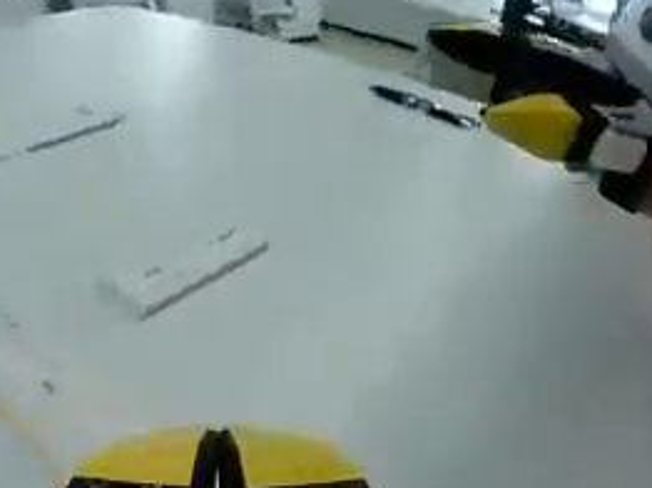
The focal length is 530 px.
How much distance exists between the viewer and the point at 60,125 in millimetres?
335

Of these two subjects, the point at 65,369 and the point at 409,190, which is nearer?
the point at 65,369

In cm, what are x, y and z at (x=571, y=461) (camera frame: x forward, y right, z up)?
(16.6, 9.3, -7.8)

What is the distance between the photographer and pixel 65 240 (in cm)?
22.1

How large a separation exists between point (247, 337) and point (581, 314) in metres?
0.171

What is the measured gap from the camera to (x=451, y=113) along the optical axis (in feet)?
1.642

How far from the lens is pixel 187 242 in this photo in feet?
0.784

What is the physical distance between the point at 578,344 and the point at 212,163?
0.772ft

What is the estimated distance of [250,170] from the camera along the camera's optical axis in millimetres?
318

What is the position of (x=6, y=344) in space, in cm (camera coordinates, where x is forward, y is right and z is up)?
(15.9, -11.1, -3.8)

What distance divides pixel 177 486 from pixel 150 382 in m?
0.083

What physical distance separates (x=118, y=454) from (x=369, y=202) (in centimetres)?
23.4

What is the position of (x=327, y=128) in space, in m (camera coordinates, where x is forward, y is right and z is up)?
(0.412, 0.002, 0.091)

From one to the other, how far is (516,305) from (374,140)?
203 mm

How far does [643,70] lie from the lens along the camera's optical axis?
0.170 m

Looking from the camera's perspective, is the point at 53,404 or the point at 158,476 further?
the point at 53,404

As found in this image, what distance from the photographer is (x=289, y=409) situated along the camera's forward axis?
168mm

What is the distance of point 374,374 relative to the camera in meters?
0.189

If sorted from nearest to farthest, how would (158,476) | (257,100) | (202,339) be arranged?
(158,476) < (202,339) < (257,100)

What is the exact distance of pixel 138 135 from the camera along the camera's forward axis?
33.8 centimetres

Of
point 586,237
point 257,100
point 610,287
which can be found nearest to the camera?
point 610,287

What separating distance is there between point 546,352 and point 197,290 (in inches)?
6.10

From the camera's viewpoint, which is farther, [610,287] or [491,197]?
[491,197]
